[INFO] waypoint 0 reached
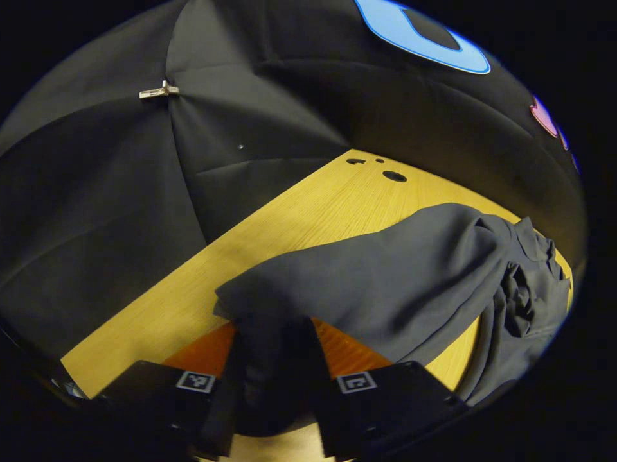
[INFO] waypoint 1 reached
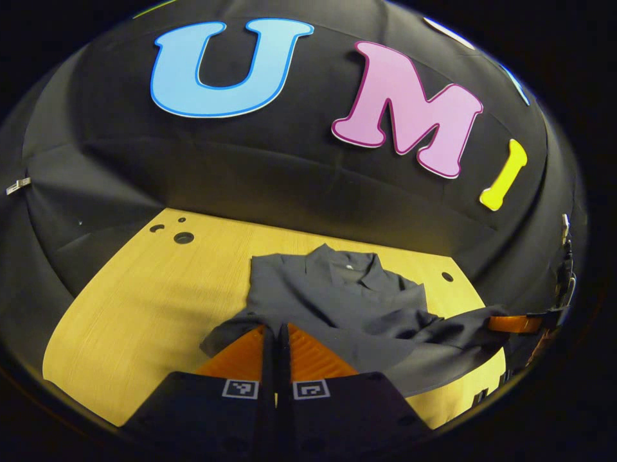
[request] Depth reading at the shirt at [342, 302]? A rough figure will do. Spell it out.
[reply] Forty-one centimetres
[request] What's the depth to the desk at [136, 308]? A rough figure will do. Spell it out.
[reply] Twenty-five centimetres
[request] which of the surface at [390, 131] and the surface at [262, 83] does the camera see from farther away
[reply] The surface at [390, 131]
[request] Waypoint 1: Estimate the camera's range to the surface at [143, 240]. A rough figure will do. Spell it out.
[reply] Forty-one centimetres
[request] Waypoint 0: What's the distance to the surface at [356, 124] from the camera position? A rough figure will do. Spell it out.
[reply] Forty-six centimetres
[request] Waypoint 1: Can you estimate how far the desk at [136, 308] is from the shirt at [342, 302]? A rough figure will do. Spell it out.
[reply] Forty-one centimetres
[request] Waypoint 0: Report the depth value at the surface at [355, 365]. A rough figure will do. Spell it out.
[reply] Eight centimetres
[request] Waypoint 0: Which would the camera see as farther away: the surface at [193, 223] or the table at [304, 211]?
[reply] The surface at [193, 223]
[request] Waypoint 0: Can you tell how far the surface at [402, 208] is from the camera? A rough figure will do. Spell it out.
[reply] Thirty centimetres
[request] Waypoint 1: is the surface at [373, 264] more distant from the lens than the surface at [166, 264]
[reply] Yes
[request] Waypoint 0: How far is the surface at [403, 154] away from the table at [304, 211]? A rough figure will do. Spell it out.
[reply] Thirty-nine centimetres
